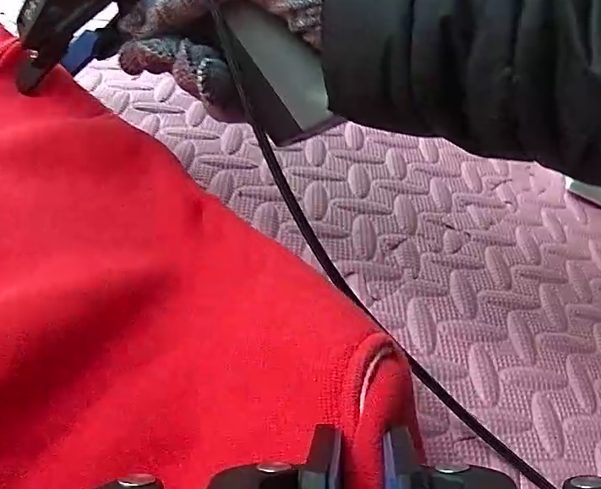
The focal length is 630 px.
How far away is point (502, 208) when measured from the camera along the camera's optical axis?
389 mm

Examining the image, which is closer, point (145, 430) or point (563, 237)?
point (145, 430)

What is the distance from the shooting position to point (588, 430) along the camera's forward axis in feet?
0.863

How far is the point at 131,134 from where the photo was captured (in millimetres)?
333

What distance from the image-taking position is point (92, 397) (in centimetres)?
21.8

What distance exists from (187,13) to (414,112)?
4.40 inches

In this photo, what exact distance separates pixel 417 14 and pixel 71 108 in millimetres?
220

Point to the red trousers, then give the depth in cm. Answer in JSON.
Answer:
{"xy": [88, 285], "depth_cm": 24.8}

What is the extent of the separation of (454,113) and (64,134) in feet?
0.686

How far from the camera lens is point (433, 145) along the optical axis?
432 mm

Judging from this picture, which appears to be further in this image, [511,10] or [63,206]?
[63,206]

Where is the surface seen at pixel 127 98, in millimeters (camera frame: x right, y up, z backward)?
(-117, 98, -405)

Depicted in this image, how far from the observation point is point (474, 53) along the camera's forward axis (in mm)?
219

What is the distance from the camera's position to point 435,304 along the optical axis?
30.9 centimetres

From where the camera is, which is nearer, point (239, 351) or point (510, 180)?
point (239, 351)

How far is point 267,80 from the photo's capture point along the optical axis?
264mm

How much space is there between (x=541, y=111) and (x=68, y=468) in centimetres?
21.0

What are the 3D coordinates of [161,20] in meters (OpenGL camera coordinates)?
(-0.065, 0.103, -0.272)
